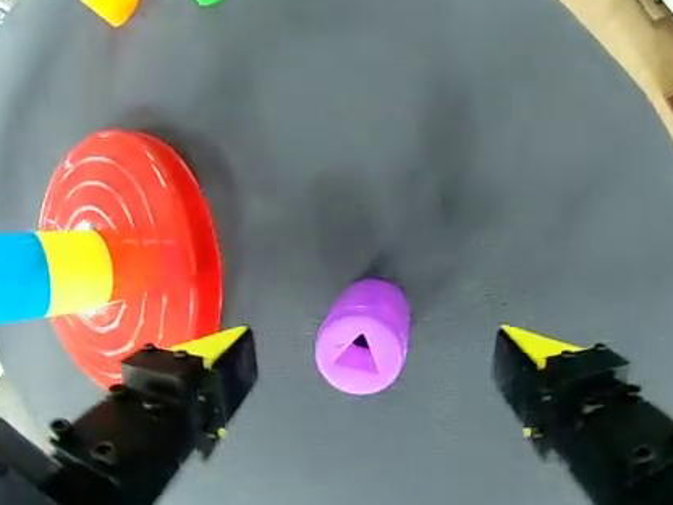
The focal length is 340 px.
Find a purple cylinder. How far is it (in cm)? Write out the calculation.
Position in the image: (364, 332)
Edges: (321, 325), (406, 347)
Size in the image = √((406 − 321)² + (347 − 325)²) = 88 px
Actual size ≈ 2.9 cm
Distance = focal length × actual size / size in the image = 340 × 2.9 / 88 = 11.2 cm
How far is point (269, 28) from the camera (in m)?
0.166
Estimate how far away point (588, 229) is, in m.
0.148
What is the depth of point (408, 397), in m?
0.154
